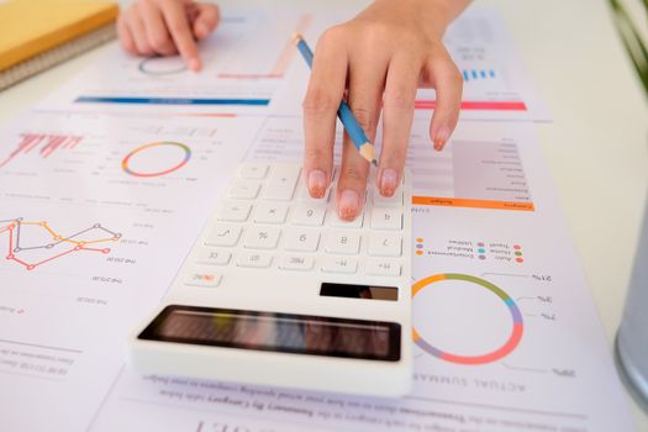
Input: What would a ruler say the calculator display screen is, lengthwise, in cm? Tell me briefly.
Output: 10 centimetres end to end.
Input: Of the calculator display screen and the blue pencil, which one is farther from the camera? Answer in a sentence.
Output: The blue pencil is more distant.
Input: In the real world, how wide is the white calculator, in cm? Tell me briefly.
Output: Best guess: 12 centimetres.
